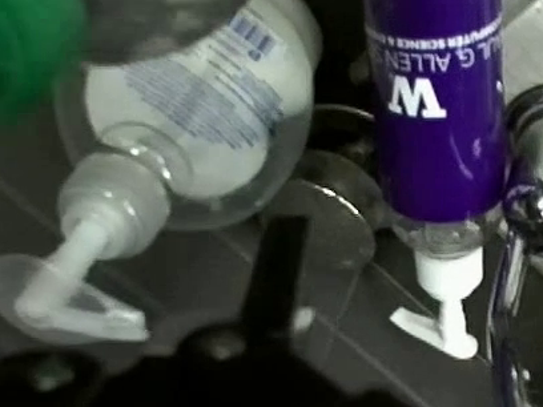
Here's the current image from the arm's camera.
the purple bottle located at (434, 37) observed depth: 30.9 centimeters
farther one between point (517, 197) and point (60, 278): point (517, 197)
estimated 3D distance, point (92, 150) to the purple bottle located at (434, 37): 11.3 centimeters
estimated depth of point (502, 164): 34.9 centimeters
